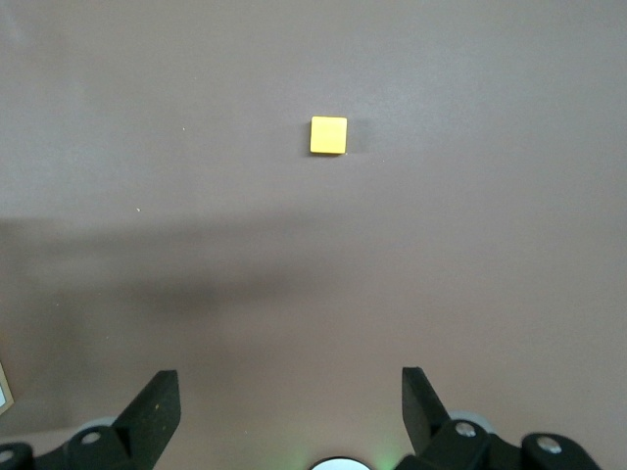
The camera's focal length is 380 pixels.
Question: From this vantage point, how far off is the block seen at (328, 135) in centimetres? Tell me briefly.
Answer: Roughly 54.4 centimeters from the viewpoint.

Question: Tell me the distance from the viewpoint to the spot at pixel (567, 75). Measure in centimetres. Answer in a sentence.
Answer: The depth is 56.2 centimeters.

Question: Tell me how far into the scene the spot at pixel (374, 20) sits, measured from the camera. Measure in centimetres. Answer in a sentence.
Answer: The spot at pixel (374, 20) sits about 55.3 centimeters away.

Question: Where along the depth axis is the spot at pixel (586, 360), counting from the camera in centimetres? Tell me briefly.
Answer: 65.5 centimeters.

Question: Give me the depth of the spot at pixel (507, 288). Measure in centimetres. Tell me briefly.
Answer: Looks like 63.2 centimeters.

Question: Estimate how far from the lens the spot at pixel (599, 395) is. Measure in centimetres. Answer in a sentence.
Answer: The spot at pixel (599, 395) sits about 66.8 centimeters away.

